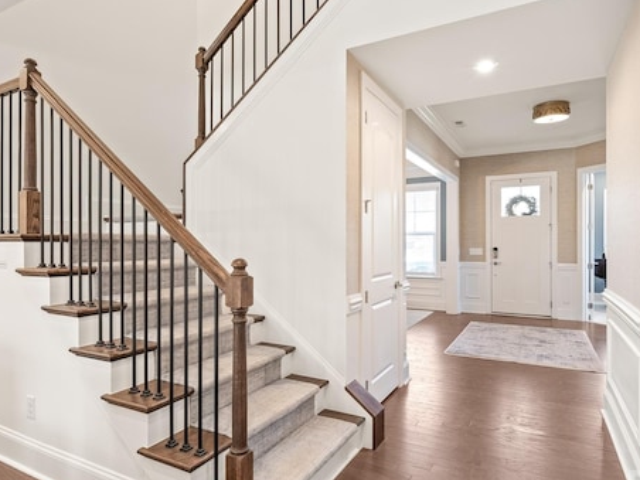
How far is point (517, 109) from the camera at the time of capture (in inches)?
207

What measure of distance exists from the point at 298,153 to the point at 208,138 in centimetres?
84

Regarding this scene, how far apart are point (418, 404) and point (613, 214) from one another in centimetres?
196

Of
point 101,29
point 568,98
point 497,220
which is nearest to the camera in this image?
point 101,29

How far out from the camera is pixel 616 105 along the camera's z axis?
2.74 metres

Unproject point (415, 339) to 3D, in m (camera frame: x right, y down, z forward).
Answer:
(1.25, 1.31, 5.56)

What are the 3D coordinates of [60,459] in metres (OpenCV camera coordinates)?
(-1.36, 1.15, 2.21)

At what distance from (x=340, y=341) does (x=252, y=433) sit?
2.91 ft

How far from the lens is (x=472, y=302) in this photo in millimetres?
7577

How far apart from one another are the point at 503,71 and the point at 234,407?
2798 mm

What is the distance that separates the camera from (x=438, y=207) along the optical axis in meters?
7.91

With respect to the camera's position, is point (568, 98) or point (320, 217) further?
point (568, 98)

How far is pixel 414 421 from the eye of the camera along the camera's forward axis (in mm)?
3016

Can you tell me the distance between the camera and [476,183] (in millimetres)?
7541

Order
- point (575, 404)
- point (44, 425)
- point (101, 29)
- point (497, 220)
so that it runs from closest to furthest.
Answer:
1. point (44, 425)
2. point (575, 404)
3. point (101, 29)
4. point (497, 220)

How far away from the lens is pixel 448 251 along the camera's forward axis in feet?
24.7

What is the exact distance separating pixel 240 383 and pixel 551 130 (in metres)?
6.17

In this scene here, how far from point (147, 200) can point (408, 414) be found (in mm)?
2380

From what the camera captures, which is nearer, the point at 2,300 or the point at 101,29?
the point at 2,300

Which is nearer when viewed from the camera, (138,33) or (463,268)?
(138,33)

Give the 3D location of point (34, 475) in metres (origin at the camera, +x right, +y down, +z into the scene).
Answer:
(-1.57, 1.29, 2.31)

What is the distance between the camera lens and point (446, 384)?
3786 mm

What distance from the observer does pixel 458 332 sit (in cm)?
598
